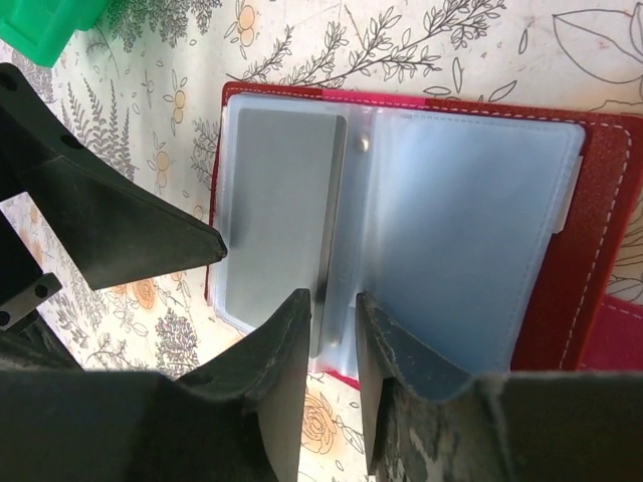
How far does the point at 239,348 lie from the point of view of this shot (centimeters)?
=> 9.3
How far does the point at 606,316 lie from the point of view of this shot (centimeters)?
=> 10.3
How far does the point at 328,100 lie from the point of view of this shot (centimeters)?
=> 15.7
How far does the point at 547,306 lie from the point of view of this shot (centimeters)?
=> 10.8
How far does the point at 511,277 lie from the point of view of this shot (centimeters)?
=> 11.3
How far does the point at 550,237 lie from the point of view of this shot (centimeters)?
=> 10.6
